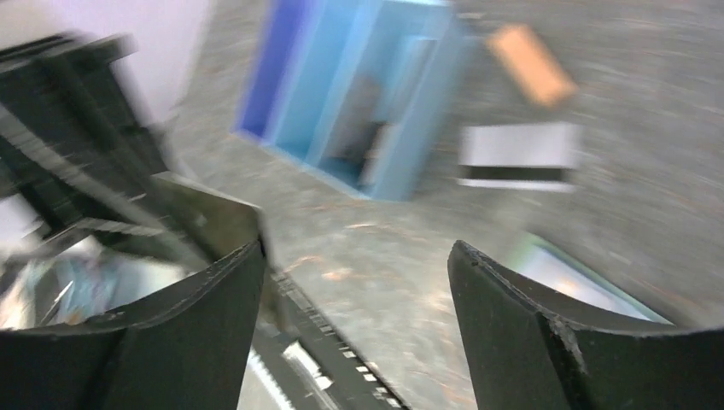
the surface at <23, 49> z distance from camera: 0.157 m
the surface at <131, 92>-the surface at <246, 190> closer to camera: The surface at <131, 92>
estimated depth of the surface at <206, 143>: 0.610 m
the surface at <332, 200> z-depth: 0.431 m
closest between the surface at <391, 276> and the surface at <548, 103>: The surface at <548, 103>
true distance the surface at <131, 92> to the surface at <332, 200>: 0.271 m
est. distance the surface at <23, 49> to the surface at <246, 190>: 0.380 m
